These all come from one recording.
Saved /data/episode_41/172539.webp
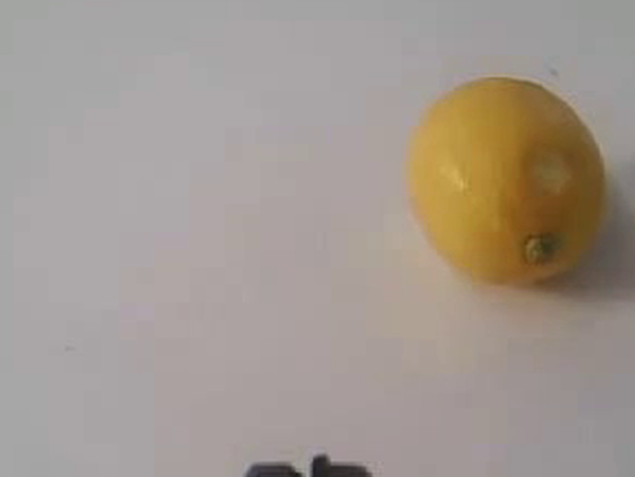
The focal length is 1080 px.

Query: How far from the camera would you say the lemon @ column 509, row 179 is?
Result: About 11.2 in
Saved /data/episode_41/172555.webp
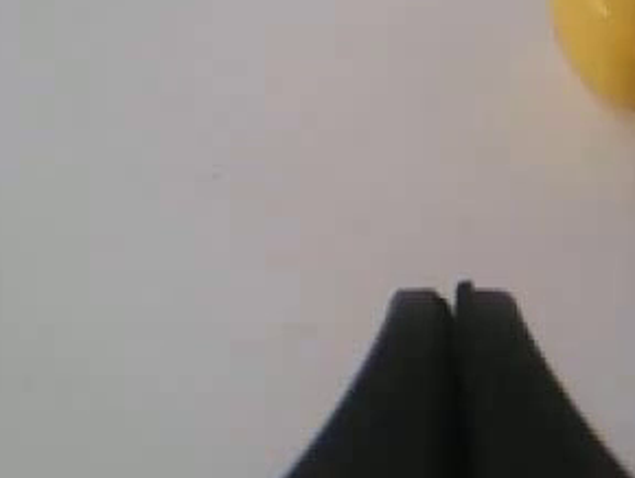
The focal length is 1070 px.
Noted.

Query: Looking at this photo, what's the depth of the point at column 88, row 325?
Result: About 11.7 in
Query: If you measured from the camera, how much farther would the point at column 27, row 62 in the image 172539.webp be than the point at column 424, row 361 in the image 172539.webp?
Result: About 5.8 in
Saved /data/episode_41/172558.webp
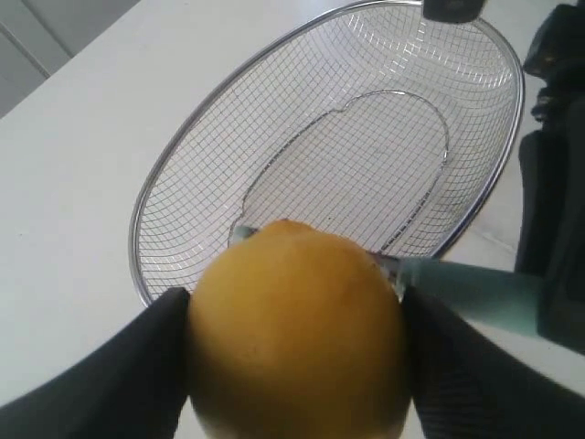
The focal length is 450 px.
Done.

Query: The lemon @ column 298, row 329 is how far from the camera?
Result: About 3.5 in
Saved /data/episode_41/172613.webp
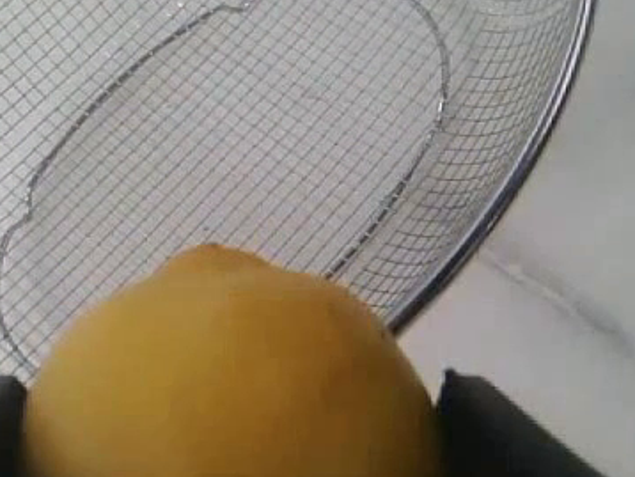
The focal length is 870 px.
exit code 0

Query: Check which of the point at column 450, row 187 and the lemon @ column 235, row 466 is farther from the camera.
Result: The point at column 450, row 187
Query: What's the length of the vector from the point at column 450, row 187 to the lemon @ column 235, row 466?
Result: About 9.2 in
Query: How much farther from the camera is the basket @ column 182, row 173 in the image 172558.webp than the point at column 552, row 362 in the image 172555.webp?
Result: 3.4 in
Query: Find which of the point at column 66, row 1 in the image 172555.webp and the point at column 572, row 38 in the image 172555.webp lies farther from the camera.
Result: The point at column 66, row 1 in the image 172555.webp
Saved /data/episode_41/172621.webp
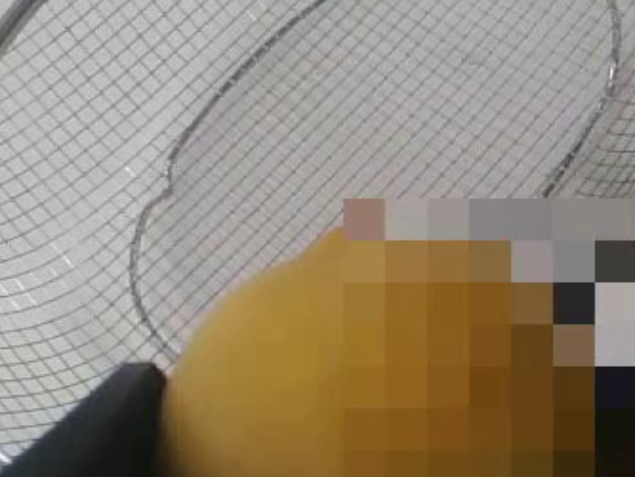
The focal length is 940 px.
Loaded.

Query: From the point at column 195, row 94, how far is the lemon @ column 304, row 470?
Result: About 10.9 in
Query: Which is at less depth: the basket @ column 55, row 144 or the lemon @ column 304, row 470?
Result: The lemon
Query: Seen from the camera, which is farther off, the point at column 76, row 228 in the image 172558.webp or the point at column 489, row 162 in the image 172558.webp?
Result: The point at column 76, row 228 in the image 172558.webp
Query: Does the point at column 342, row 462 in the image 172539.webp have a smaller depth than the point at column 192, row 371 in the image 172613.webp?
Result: Nope
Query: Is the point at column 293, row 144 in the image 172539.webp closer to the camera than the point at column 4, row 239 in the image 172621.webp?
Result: Nope
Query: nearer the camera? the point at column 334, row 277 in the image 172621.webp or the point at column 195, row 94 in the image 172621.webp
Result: The point at column 334, row 277 in the image 172621.webp
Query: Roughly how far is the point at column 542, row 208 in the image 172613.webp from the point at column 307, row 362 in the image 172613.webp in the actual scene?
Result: About 9.5 in
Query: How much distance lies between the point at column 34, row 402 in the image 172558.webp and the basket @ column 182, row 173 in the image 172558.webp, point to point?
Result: About 11.2 in
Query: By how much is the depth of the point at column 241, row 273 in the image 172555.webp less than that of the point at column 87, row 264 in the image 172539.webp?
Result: 1.9 in
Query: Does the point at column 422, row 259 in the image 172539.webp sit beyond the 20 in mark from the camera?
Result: Nope
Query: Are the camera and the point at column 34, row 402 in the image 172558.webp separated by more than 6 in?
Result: Nope
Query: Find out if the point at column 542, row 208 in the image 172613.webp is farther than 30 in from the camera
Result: Nope
